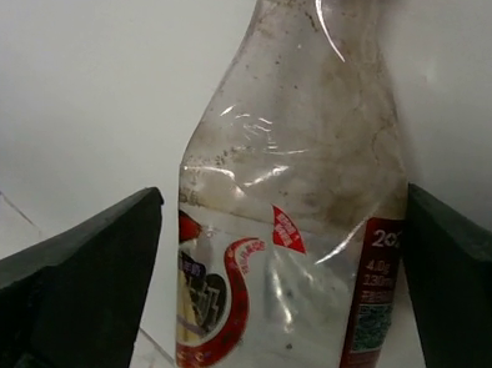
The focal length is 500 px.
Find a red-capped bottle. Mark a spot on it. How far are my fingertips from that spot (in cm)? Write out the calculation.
Where the fingertips would meet: pixel (278, 198), depth ≈ 14.9 cm
Red-capped bottle: pixel (294, 206), depth ≈ 11.3 cm
Ahead = object depth - fingertip depth = 11.3 - 14.9 = -3.6 cm
Right of the fingertips ≈ 0.5 cm
Down from the fingertips ≈ -0.3 cm
Distance = √(ahead² + right² + down²) = √((-3.6)² + 0.5² + (-0.3)²) = 3.6 cm
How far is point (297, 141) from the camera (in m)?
0.117
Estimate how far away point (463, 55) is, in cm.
14.1
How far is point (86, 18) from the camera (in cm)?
24.6
